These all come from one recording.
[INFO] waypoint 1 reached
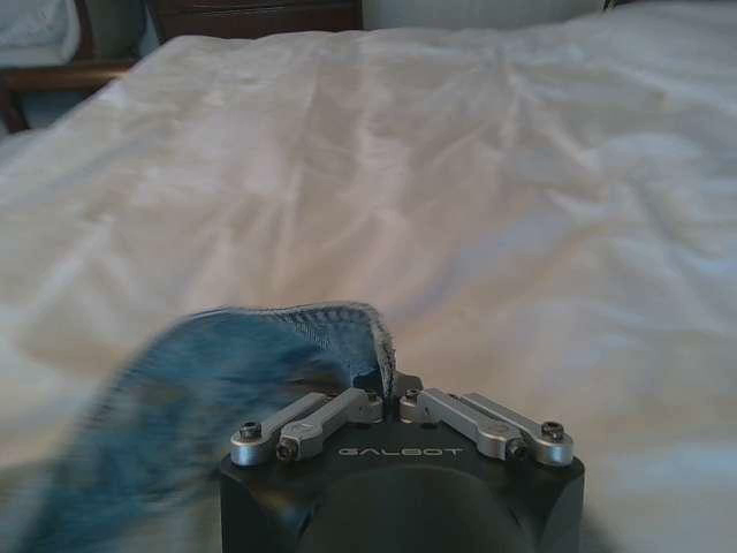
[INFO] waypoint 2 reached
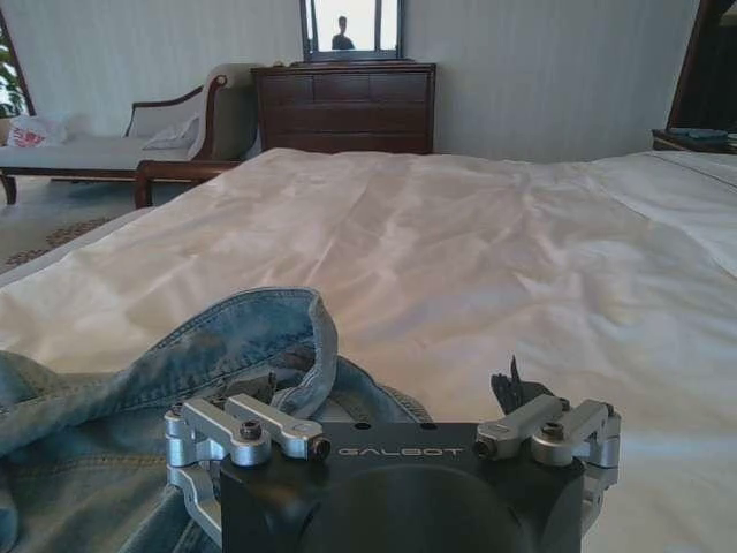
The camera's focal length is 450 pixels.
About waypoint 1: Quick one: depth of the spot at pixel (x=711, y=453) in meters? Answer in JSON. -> {"estimate_m": 0.28}
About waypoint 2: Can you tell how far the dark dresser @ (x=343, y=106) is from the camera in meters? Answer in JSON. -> {"estimate_m": 2.86}
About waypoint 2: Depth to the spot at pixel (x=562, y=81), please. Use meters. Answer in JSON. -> {"estimate_m": 3.04}
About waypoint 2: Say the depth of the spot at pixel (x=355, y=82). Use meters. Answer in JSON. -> {"estimate_m": 2.79}
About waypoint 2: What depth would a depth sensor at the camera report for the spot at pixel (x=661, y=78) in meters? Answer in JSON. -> {"estimate_m": 2.95}
